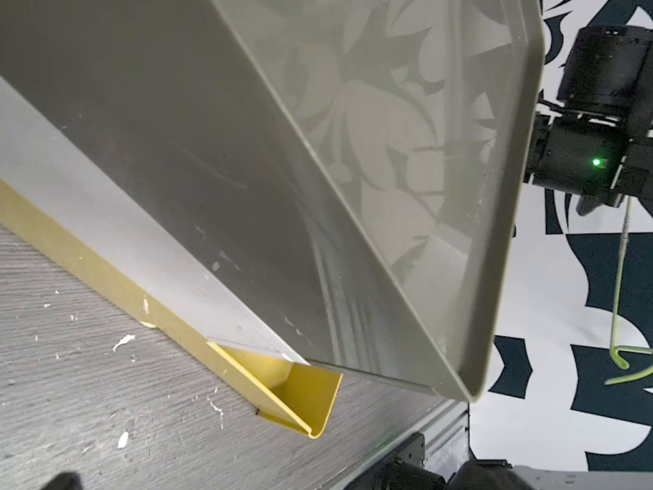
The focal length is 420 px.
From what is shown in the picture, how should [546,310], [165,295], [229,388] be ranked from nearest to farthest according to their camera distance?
[165,295] < [229,388] < [546,310]

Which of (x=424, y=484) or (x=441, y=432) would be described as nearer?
(x=424, y=484)

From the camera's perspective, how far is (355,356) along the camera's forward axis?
15.3 centimetres

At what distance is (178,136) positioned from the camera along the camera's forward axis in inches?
3.43

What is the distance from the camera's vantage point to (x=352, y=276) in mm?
110

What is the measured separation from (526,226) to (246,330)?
687 millimetres

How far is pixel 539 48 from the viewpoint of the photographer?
245 millimetres

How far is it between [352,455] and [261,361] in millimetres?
201

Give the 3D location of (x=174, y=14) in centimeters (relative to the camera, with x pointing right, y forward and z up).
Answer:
(-2.4, 6.3, 3.3)

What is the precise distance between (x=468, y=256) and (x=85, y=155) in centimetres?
13.9

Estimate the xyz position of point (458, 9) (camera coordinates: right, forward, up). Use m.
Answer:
(0.048, 0.166, 0.082)

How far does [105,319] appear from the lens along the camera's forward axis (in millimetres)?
252

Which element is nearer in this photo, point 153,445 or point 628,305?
point 153,445

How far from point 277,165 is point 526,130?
17.5cm

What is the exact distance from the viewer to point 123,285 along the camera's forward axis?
0.206 meters

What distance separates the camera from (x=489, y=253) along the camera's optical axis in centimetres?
18.7

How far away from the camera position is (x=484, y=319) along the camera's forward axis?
172mm

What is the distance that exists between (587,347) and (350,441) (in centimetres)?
44.5

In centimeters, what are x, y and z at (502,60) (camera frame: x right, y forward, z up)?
(8.0, 20.9, 8.0)

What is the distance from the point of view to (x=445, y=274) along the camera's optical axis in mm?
156

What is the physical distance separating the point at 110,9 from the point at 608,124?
38.9 cm

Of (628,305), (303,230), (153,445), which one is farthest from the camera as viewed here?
(628,305)

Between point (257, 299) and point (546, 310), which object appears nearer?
point (257, 299)
